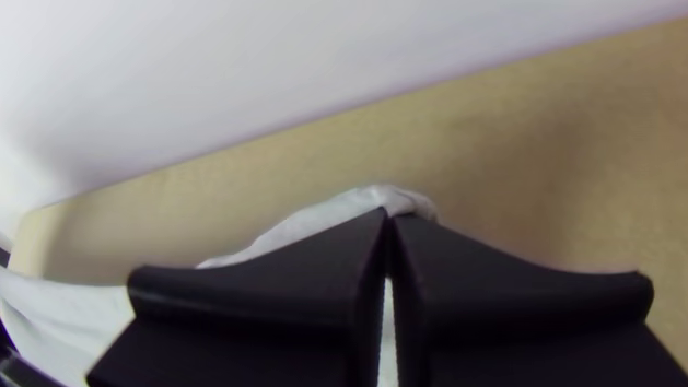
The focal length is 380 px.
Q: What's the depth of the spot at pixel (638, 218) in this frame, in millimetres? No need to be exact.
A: roughly 144 millimeters
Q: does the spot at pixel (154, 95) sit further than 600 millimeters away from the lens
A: no
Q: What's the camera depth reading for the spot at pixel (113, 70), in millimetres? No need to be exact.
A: roughly 274 millimeters
